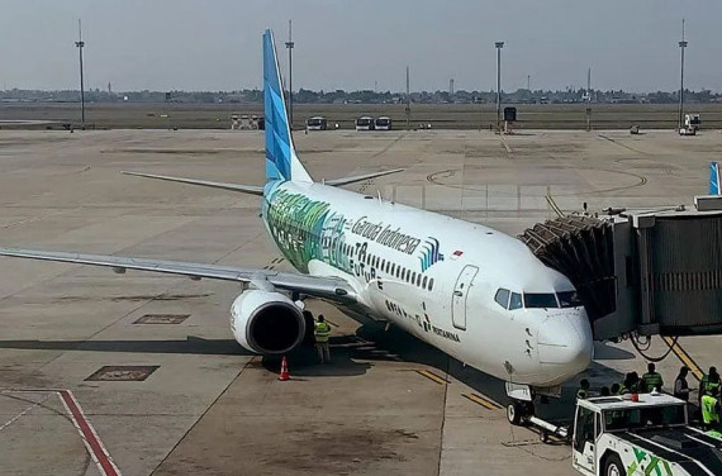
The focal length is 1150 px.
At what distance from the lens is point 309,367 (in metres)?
31.0

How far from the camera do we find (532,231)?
1107 inches

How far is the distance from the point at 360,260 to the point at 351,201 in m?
4.88

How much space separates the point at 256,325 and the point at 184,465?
7990 mm

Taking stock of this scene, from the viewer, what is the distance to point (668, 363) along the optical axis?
31447 mm

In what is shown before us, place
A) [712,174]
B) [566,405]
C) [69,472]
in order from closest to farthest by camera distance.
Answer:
[69,472]
[566,405]
[712,174]

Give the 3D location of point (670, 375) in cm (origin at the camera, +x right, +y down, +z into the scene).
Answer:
(815, 362, 3014)

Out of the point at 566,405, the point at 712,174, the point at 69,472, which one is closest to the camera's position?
the point at 69,472

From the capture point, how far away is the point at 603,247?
25199 millimetres

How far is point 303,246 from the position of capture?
1487 inches

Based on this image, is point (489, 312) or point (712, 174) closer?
point (489, 312)

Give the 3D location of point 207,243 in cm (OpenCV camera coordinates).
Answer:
(-724, 27, 5431)

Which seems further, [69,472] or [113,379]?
[113,379]

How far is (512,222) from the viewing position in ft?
198

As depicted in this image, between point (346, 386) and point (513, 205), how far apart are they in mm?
40985

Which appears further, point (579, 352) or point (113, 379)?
point (113, 379)

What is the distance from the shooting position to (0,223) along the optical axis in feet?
207

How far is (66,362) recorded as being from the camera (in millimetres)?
31593

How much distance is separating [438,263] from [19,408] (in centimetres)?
1036

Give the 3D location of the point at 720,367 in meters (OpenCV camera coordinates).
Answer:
(9.71, 3.51, 30.94)

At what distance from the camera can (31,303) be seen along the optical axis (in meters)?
40.2

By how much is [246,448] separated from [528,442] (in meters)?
5.85

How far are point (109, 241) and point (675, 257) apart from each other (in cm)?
3570
